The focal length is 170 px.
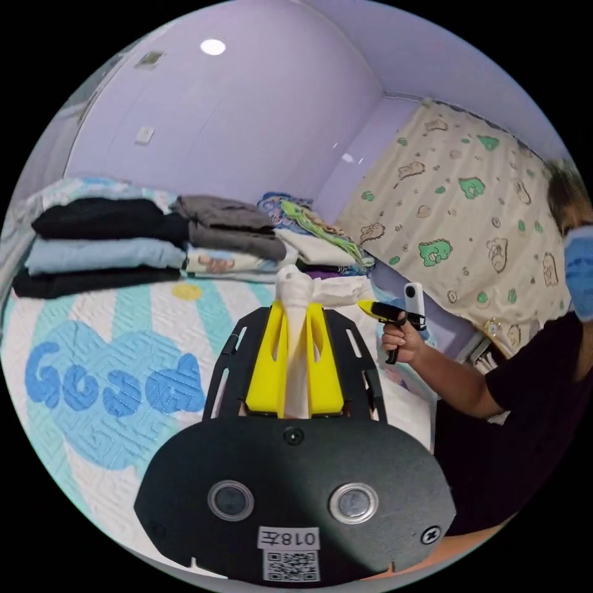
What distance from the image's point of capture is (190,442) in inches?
1.57

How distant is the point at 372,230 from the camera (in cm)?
124.6

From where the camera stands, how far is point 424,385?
0.425 m

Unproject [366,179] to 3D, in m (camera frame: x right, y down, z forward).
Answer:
(0.592, -1.059, 1.218)

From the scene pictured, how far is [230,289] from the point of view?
37.4 centimetres

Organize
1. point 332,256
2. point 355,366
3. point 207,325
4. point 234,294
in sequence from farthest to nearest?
point 332,256 → point 234,294 → point 207,325 → point 355,366

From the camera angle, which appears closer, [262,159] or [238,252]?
[238,252]

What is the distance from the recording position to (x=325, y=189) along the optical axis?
1537mm

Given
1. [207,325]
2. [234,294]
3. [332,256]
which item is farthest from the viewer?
[332,256]

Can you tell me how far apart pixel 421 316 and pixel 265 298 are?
36.9 cm

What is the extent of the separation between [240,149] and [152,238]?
3.866 ft

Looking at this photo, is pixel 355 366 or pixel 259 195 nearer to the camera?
pixel 355 366

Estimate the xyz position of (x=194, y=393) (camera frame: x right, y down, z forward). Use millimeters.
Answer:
(-119, 105, 162)

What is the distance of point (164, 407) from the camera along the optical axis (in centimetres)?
12.9

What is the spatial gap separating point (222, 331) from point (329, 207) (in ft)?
5.302

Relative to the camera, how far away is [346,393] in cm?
6.5

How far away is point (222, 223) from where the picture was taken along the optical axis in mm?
360

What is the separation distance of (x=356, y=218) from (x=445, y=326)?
110.6cm

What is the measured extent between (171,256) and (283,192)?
1.431 m

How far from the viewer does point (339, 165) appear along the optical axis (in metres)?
1.424

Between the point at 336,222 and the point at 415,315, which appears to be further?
the point at 336,222

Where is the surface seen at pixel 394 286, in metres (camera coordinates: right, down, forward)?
(0.745, -0.122, 1.225)

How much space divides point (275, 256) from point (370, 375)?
44.5 cm
